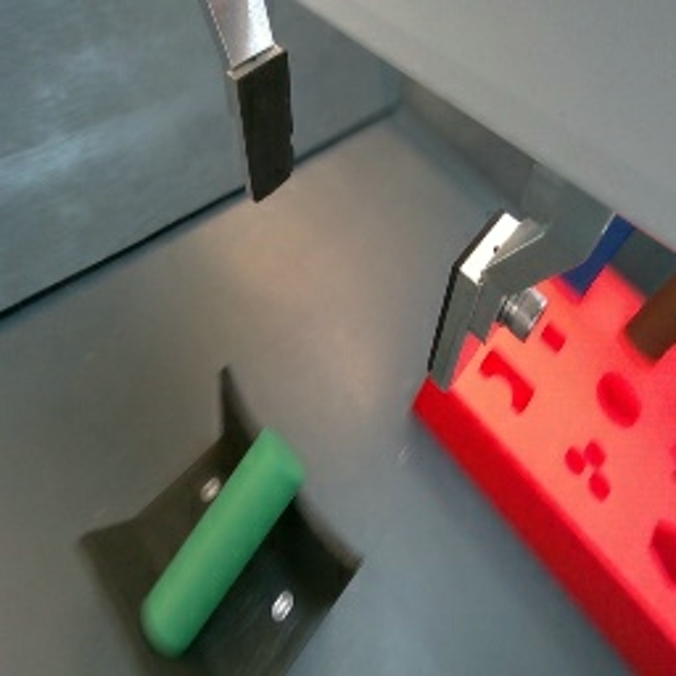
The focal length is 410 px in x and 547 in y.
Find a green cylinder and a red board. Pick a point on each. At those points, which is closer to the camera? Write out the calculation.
Green cylinder: at (268, 476), depth ≈ 21.8 cm
Red board: at (566, 431), depth ≈ 31.5 cm
Comparison: 21.8 < 31.5
Answer: green cylinder
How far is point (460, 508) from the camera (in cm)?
32.5
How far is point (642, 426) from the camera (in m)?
0.33
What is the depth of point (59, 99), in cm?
33.7
